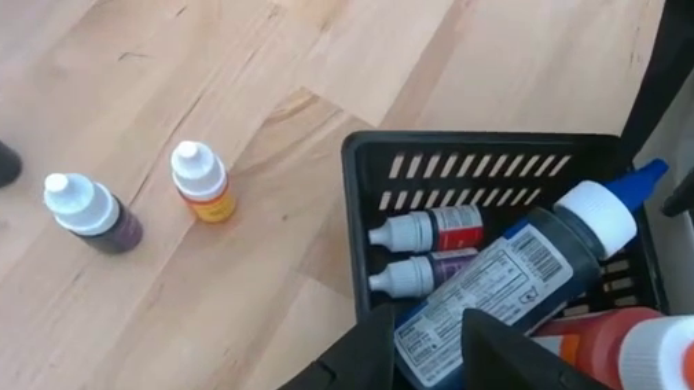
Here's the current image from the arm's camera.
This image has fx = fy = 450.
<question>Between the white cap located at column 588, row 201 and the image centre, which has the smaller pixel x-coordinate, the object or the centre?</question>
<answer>The centre.</answer>
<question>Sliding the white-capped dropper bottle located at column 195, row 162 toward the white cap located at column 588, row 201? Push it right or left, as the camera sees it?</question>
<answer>Right.</answer>
